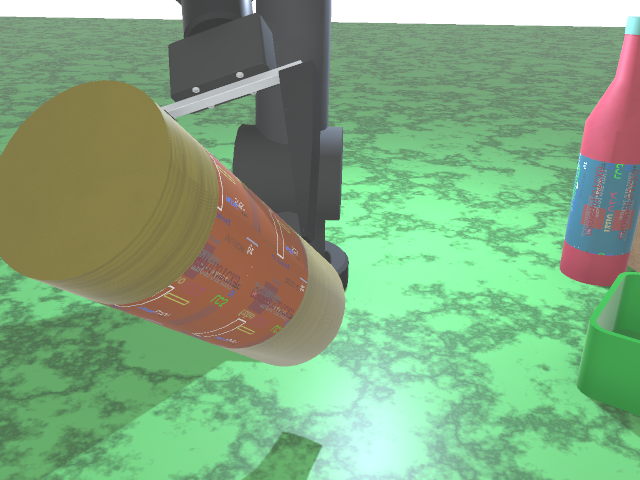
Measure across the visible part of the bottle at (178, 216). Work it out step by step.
Actual size ~ 8.7 cm
Edge pixels: (142, 318), (204, 147)
Apparent size = sqrt((204 - 142)**2 + (318 - 147)**2) = 182 px
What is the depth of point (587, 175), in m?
0.720
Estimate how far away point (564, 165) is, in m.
1.230
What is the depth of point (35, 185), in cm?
25.9
